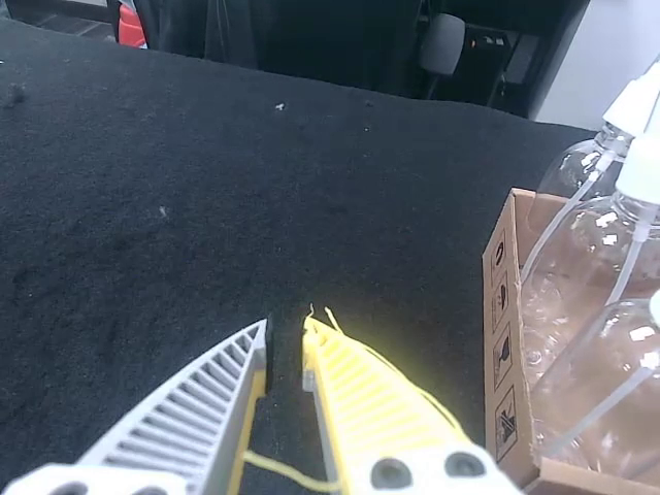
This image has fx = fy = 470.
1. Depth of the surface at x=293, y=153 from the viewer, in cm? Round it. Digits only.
36
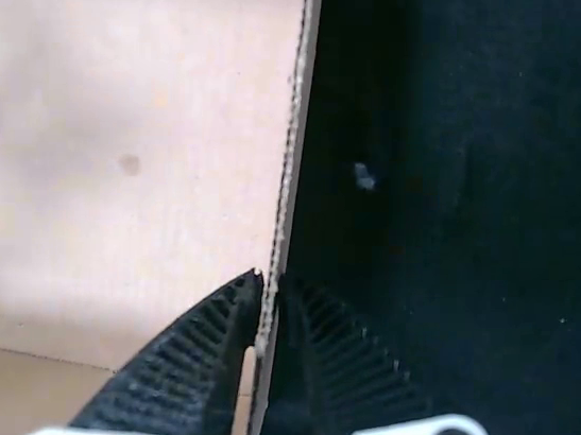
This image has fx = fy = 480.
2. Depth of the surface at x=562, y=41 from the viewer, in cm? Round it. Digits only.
14
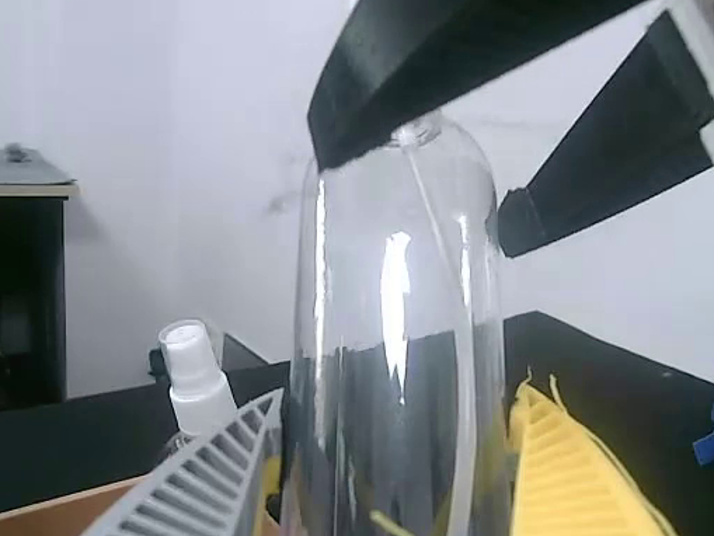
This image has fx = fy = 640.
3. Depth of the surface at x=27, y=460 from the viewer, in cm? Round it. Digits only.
41
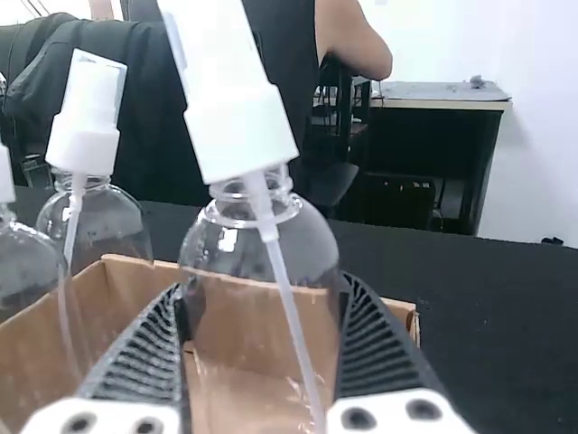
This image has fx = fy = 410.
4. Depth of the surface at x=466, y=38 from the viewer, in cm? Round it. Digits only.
133
